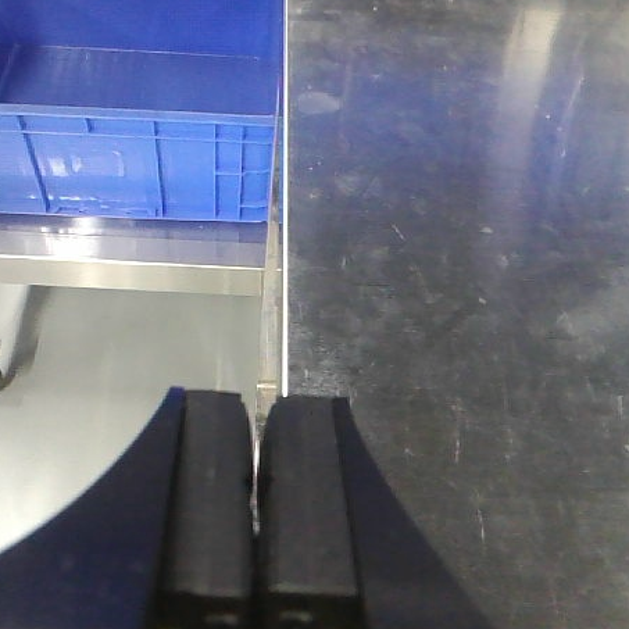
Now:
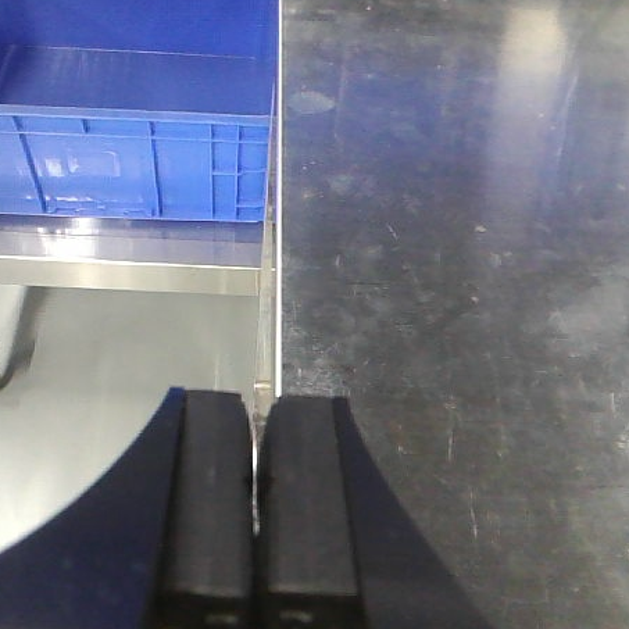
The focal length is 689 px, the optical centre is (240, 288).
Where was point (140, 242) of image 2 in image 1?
[144, 242]
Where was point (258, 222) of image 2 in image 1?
[262, 223]
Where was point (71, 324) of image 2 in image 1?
[73, 323]
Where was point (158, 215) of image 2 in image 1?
[162, 215]
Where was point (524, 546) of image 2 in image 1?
[531, 549]
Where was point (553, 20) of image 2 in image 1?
[559, 21]
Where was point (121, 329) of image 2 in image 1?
[123, 329]
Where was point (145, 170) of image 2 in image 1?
[148, 169]
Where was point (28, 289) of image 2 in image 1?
[31, 288]
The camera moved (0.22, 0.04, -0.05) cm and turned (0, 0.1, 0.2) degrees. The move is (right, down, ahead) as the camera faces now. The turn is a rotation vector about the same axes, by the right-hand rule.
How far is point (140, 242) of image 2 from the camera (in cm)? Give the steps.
In image 1: (144, 242)
Lens distortion: small
With the camera's turn undone = (144, 242) rotated by (0, -0.1, -0.2) degrees = (143, 242)
Shift in x = 143 − 140 = 3 px, too small to triangulate
Depth by eye ≈ 80.9 cm
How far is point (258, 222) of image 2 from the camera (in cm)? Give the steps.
In image 1: (262, 223)
Lens distortion: small
With the camera's turn undone = (262, 223) rotated by (0, -0.1, -0.2) degrees = (261, 223)
Shift in x = 261 − 258 = 3 px, too small to triangulate
Depth by eye ≈ 83.0 cm
